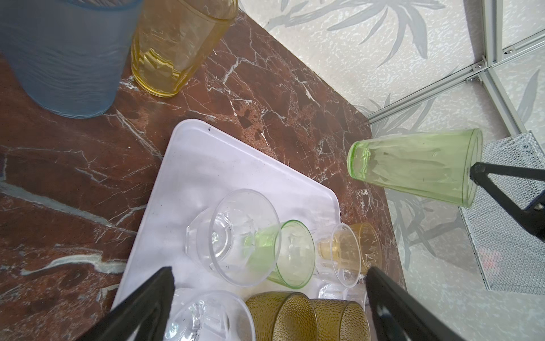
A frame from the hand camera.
Suppose the grey-blue tumbler at pixel <65, 40> and a cup placed at the exact middle of the image trade positions. Which way does the cup travel, left or right? Left
If the grey-blue tumbler at pixel <65, 40> were pushed directly toward the centre of the photo, which way would it move in the image, right or left? Right
